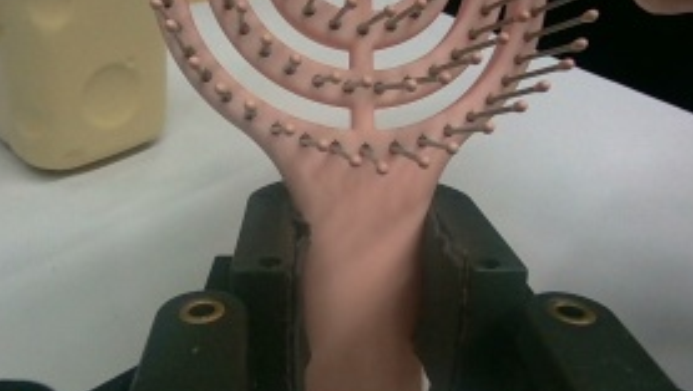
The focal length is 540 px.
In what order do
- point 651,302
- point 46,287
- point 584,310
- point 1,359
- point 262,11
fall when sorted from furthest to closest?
point 262,11 > point 651,302 > point 46,287 > point 1,359 > point 584,310

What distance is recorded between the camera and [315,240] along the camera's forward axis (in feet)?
0.302

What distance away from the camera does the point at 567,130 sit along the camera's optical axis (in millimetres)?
412

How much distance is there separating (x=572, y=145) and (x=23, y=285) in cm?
35.3

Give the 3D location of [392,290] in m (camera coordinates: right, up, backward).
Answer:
(0.008, -0.016, -0.095)

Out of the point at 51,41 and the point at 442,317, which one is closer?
the point at 442,317

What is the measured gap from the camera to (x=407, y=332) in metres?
0.096

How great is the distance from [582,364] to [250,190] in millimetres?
241

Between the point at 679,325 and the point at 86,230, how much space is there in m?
0.286

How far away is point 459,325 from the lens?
77 millimetres

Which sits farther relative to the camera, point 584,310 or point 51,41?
point 51,41

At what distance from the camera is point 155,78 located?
275mm

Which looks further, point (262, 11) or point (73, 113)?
point (262, 11)

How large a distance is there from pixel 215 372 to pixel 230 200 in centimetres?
22.4

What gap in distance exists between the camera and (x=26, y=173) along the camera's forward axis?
265 millimetres

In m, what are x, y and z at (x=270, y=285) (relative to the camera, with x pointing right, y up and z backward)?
(-0.011, -0.013, -0.075)

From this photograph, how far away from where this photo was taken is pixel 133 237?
24.5cm

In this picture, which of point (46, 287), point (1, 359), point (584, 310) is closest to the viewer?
point (584, 310)

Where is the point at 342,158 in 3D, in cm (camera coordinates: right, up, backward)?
(-0.1, 0.6, -8.9)

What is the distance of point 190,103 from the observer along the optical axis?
1.142 feet

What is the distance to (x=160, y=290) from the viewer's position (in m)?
0.224

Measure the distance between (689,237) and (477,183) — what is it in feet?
0.414

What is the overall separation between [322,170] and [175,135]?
249 millimetres
